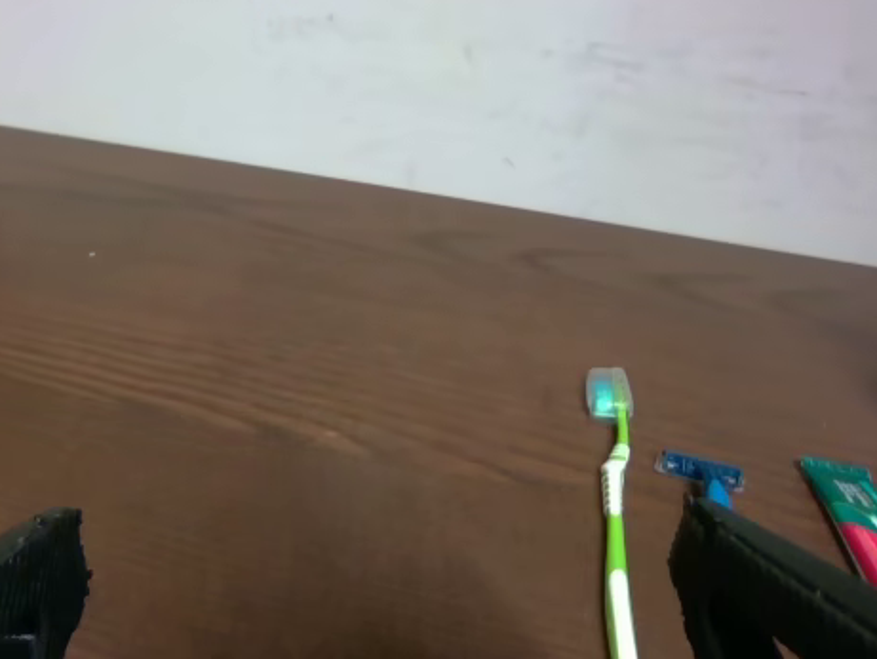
remaining stroke from the gripper tips to the toothpaste tube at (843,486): 177 millimetres.
forward end effector travel left to the toothbrush at (611,399): 229 millimetres.
TCP lateral offset to the toothbrush at (611,399): Right 141 millimetres.
